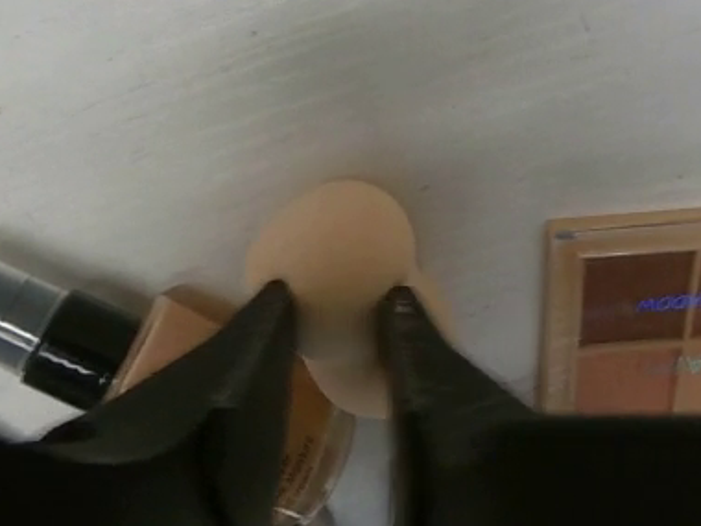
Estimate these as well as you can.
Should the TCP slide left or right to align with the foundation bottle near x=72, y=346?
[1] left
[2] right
[1] left
